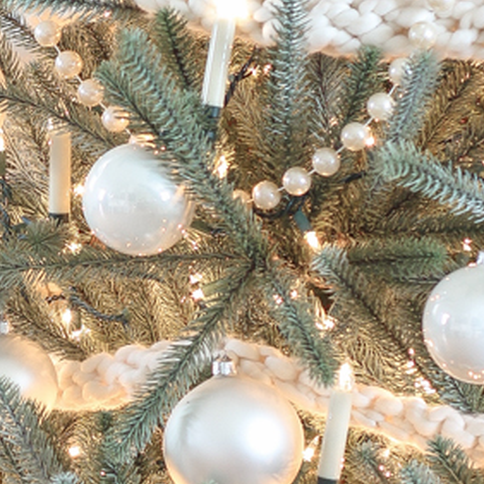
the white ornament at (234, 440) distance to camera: 1.82 m
